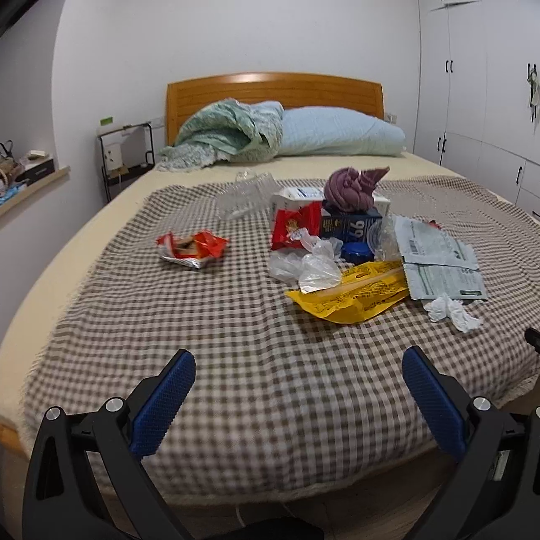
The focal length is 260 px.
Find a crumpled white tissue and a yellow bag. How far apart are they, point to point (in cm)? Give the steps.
Crumpled white tissue: pixel (452, 313), depth ≈ 26.7 cm
Yellow bag: pixel (355, 290), depth ≈ 27.9 cm
Offset in the image plane ≈ 12.4 cm
Depth offset = 27.9 - 26.7 = 1.2 cm
Total distance = sqrt(offset in the image plane^2 + depth offset^2) = sqrt(12.4^2 + 1.2^2) = 12.5 cm
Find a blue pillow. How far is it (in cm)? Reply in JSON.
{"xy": [338, 133], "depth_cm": 121.0}
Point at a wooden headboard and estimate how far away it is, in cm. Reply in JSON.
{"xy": [274, 93], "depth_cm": 151.1}
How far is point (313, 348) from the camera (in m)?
0.247
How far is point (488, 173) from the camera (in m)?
1.344
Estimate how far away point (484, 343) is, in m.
0.244
